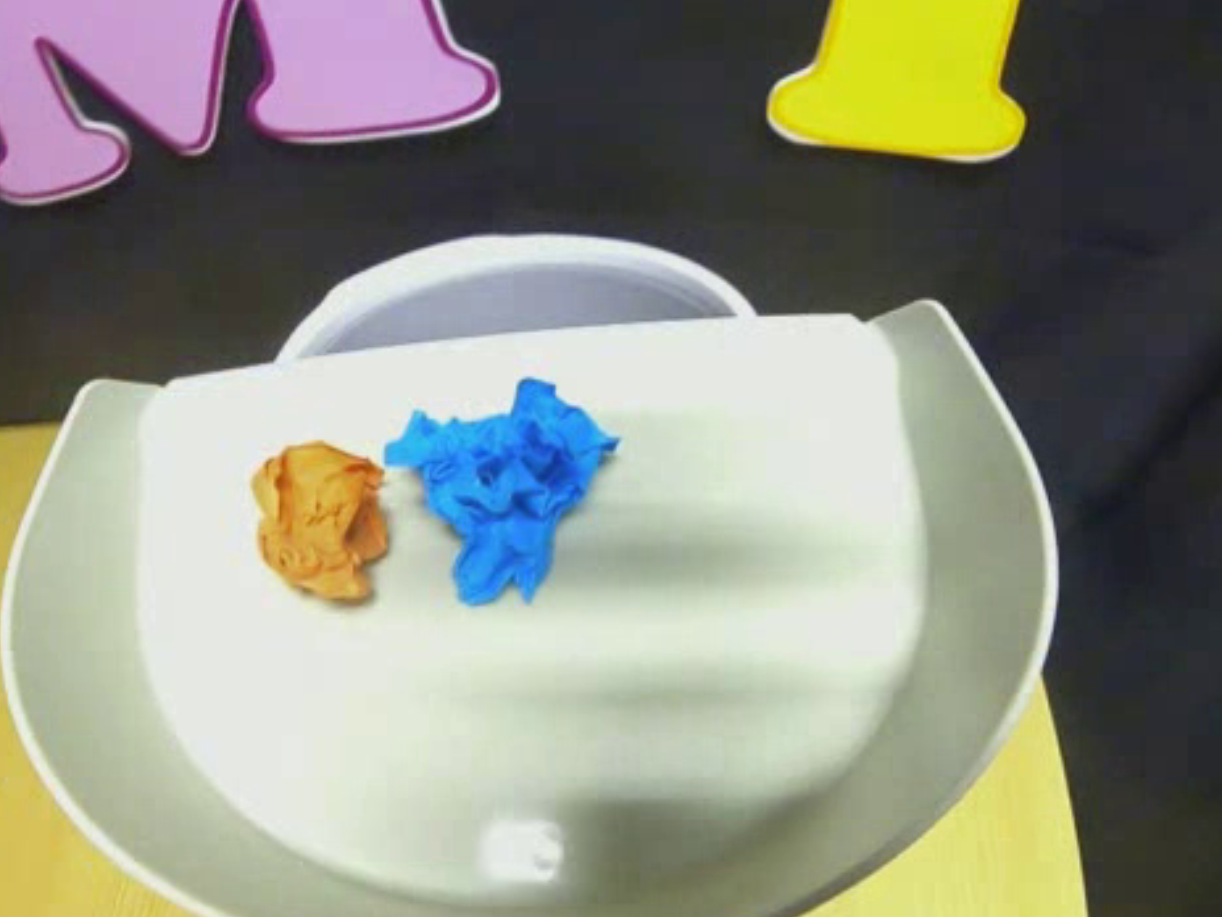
**Question:** If this photo were mirrored left to right, would the orange scrap at (319, 517) end up on the left half? Return JSON.
**Answer:** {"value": "no"}

**Question:** If the robot must leave behind whichever item appears nearer the top of the photo, which of the orange scrap at (319, 517) or the dustpan does it take? Return JSON.
**Answer:** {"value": "the dustpan"}

**Question:** In a per-half count of items, which half's total, right or left, does the orange scrap at (319, 517) not add to? Return JSON.
**Answer:** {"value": "right"}

**Question:** Picture a shutter sliding down over the image from the top. Which gets covered first: the dustpan or the orange scrap at (319, 517)? Return JSON.
**Answer:** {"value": "the orange scrap"}

